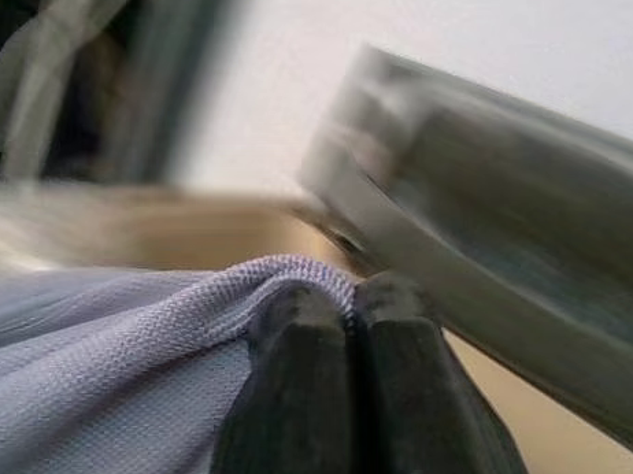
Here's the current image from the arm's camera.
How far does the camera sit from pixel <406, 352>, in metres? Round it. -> approximately 0.07 metres
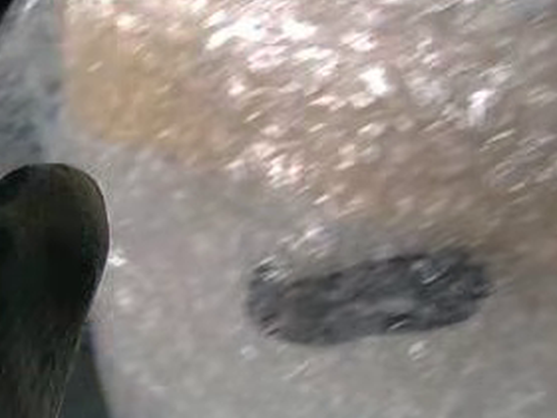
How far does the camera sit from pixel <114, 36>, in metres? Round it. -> approximately 0.16 metres
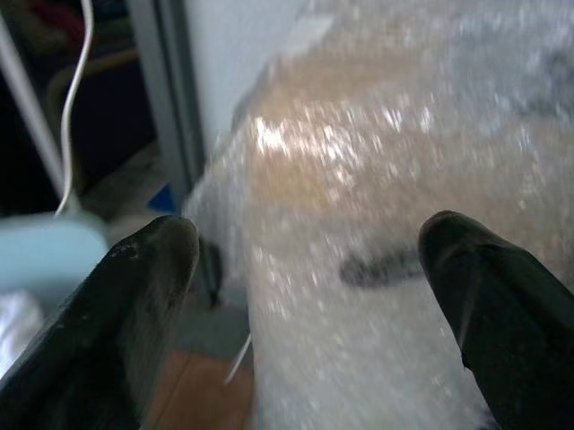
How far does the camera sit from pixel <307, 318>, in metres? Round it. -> approximately 0.19 metres
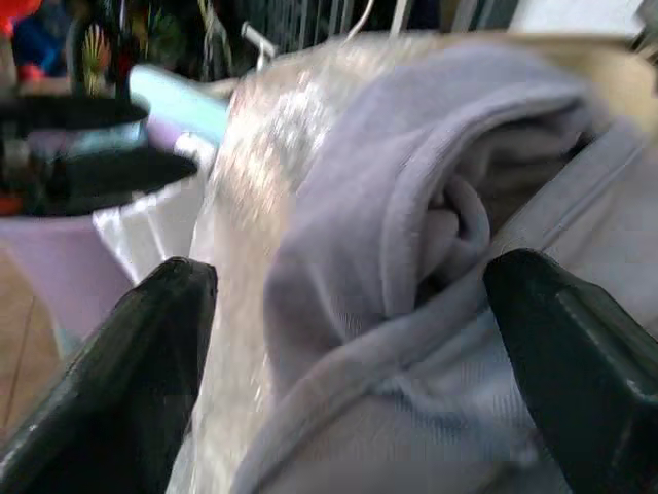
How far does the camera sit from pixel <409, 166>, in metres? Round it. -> approximately 0.09 metres
